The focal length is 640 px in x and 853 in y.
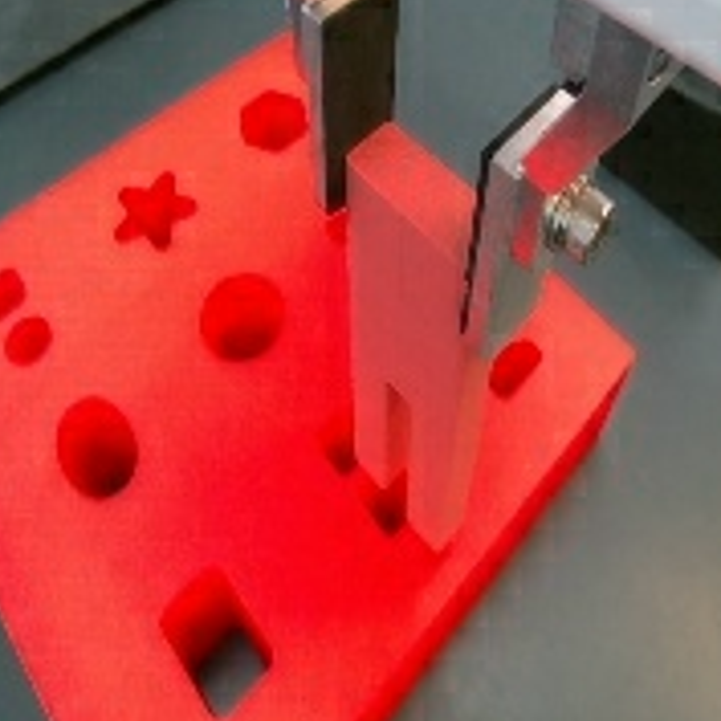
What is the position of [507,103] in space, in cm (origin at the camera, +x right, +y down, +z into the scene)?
(9.4, -12.4, 40.9)

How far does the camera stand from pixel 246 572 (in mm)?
220

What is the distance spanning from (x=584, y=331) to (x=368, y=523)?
0.366ft

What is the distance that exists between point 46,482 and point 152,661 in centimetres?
6.8

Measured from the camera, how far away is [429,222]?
0.142 m

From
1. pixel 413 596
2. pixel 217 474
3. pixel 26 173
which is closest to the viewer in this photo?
pixel 413 596

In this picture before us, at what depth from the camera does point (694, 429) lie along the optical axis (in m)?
0.302

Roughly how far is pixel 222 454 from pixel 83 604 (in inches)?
2.35

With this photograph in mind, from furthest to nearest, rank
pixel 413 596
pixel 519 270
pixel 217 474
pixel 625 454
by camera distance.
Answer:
1. pixel 625 454
2. pixel 217 474
3. pixel 413 596
4. pixel 519 270

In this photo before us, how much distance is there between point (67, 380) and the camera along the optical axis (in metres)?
0.254

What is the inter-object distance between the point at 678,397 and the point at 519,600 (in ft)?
0.390

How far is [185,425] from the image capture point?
0.245m

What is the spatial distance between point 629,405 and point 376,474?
0.513 ft

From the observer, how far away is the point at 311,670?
0.205m

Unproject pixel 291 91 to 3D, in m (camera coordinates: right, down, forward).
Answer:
(-0.036, -0.105, 0.333)

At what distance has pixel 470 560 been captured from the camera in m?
0.222

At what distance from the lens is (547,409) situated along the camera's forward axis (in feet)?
0.816

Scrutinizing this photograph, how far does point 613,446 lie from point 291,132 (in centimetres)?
20.6

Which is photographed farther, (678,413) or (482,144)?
(482,144)

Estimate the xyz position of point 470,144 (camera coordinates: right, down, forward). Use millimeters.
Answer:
(68, -99, 391)

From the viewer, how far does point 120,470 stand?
0.282 meters

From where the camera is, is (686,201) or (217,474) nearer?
(217,474)

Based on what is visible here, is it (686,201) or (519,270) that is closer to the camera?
(519,270)
